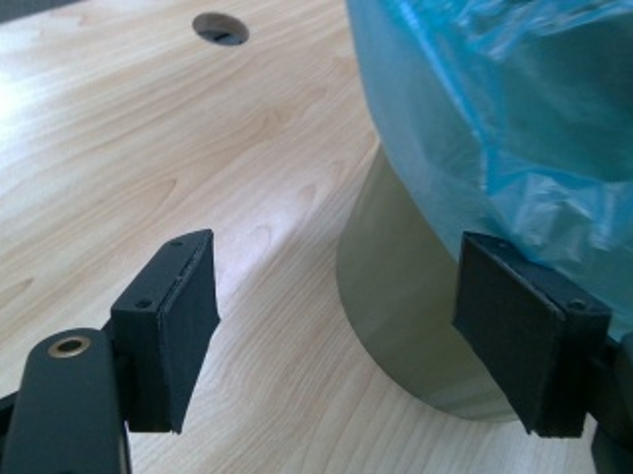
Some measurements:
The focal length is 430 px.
Does the spot at pixel <626, 382> or the spot at pixel <252, 354> sit farther from the camera? Answer in a sentence.
Answer:
Comparing how far the spot at pixel <626, 382> and the spot at pixel <252, 354> are from the camera, the farther is the spot at pixel <252, 354>.
Does the spot at pixel <275, 299> or the pale round bin @ <398, 297> sit farther from the camera? Answer in a sentence.
Answer:
Comparing how far the spot at pixel <275, 299> and the pale round bin @ <398, 297> are from the camera, the farther is the spot at pixel <275, 299>.
Does the spot at pixel <452, 390> or the spot at pixel <471, 212> sit farther from the camera? Answer in a sentence.
Answer:
Comparing how far the spot at pixel <452, 390> and the spot at pixel <471, 212> are from the camera, the farther is the spot at pixel <452, 390>.
